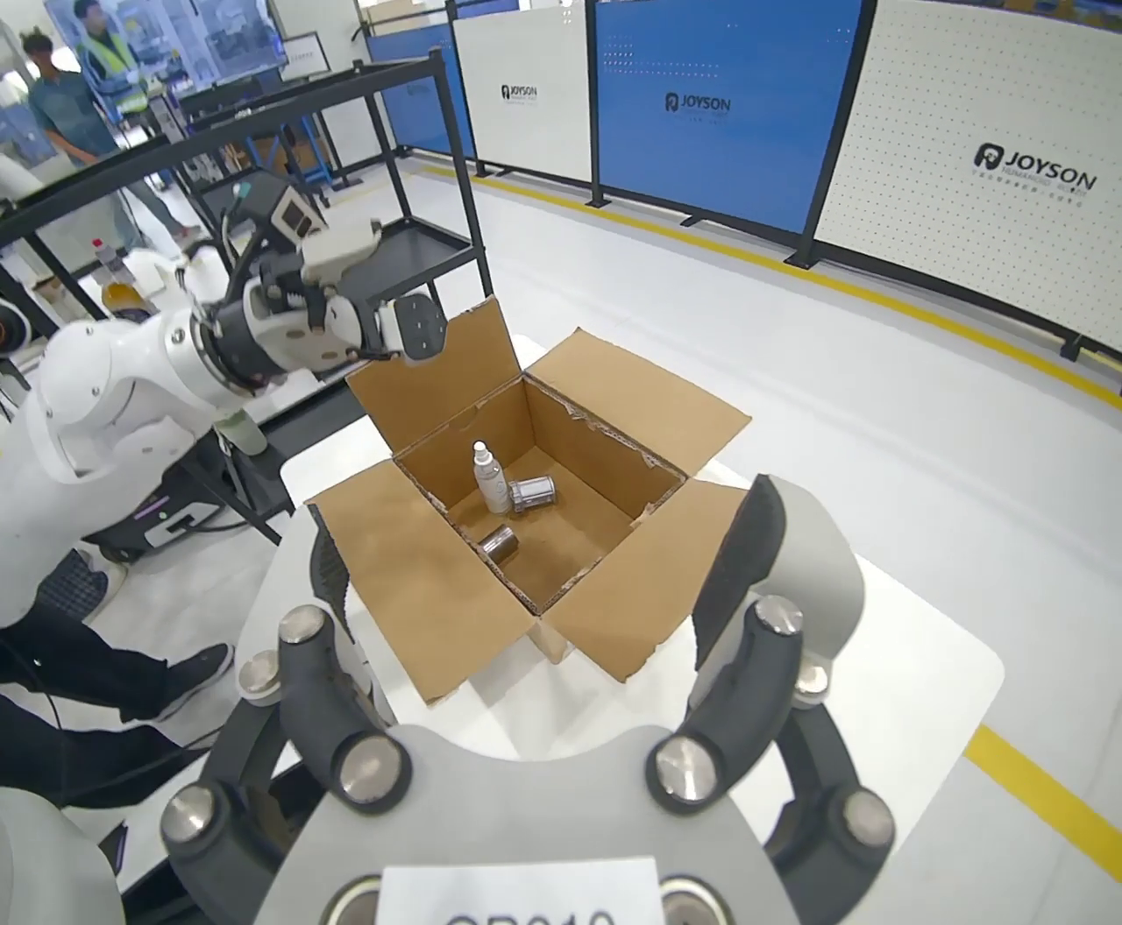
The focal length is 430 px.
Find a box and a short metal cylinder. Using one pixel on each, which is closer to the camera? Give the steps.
Box: pixel (609, 567), depth: about 41.9 cm
Short metal cylinder: pixel (531, 492), depth: about 63.0 cm
Compare the depths: 41.9 < 63.0
Closer to the camera: box
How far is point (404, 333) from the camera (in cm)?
34.2
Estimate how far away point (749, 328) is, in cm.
185.8
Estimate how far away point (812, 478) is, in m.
1.335
